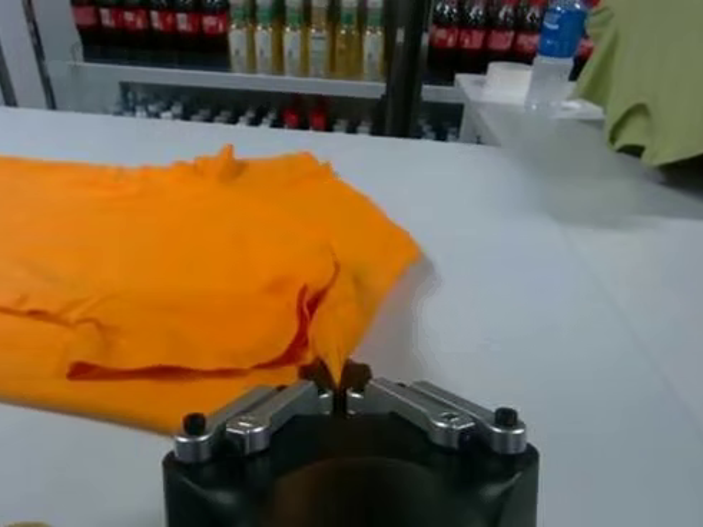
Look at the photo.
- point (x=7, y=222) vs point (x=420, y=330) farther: Point (x=7, y=222).
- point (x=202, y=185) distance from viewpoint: 44.5 cm.
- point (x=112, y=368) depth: 25.3 cm.
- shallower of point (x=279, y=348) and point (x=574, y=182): Point (x=279, y=348).
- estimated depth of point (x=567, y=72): 80.1 cm.
